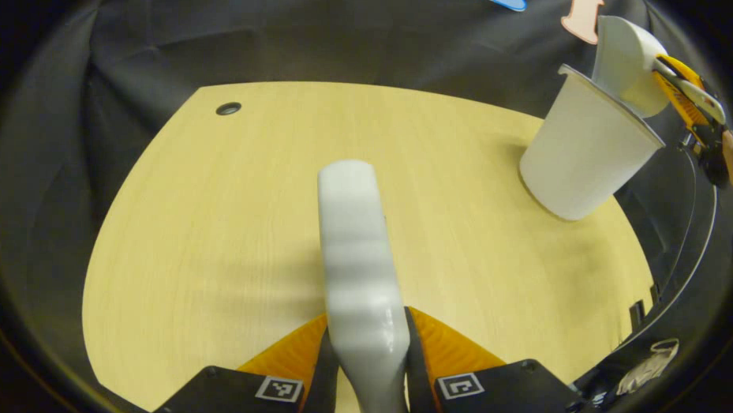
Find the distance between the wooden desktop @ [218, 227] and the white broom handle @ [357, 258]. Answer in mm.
Roughly 231 millimeters.
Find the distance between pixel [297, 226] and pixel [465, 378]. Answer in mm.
Roughly 256 millimeters.
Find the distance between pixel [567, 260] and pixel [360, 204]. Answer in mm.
Roughly 376 millimeters.
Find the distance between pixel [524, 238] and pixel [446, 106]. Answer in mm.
Roughly 412 millimeters.
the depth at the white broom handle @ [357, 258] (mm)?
Roughly 119 millimeters.
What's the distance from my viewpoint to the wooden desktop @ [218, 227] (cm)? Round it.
Roughly 27 centimeters.
